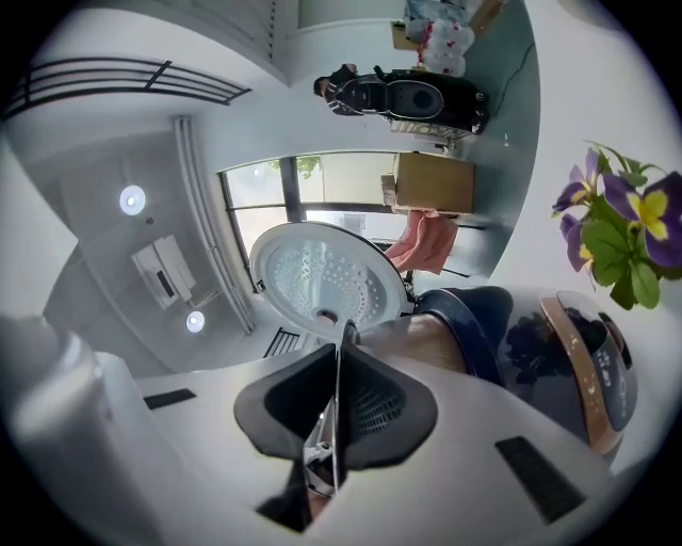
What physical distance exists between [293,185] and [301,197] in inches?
11.50

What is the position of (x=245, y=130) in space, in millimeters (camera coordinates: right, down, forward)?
(-1747, -2495, 2146)

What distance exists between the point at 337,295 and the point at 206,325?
5118 mm

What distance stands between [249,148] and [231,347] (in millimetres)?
4736

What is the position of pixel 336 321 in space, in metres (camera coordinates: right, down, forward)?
(-0.009, 0.101, 0.290)

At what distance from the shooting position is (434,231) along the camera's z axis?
4.172ft

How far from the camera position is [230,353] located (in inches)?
136.09

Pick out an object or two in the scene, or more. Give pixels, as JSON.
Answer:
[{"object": "rice cooker", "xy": [581, 363]}]

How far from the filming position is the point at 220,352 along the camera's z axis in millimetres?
3391

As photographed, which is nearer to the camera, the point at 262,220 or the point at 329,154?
the point at 329,154

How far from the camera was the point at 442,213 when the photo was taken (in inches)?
58.08

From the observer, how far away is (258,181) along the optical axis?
9.608ft

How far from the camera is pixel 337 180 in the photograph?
107.94 inches

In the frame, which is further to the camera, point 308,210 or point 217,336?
point 217,336

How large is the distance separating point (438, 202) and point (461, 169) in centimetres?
43.9

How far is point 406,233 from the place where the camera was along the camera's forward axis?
1.80m

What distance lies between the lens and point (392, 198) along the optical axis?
1.51 m

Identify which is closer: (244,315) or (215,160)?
(215,160)
